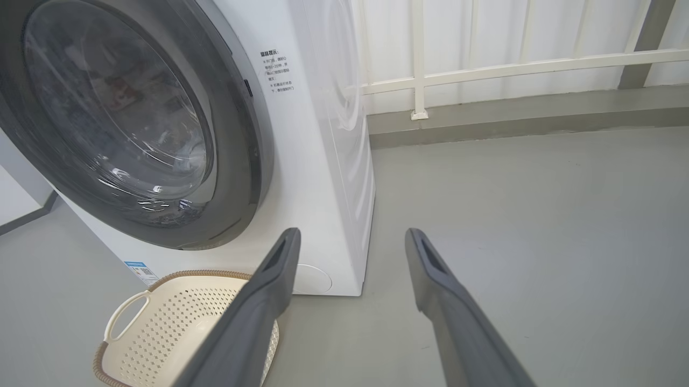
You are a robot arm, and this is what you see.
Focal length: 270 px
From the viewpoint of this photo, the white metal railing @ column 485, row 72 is 1016 mm away.
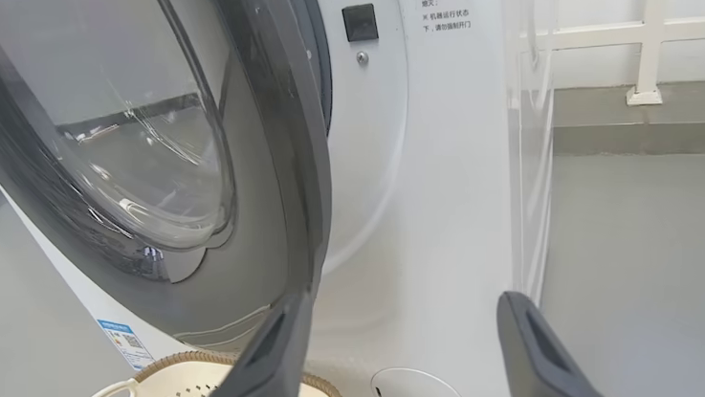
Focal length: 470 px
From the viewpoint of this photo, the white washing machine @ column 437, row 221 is 345 mm away.
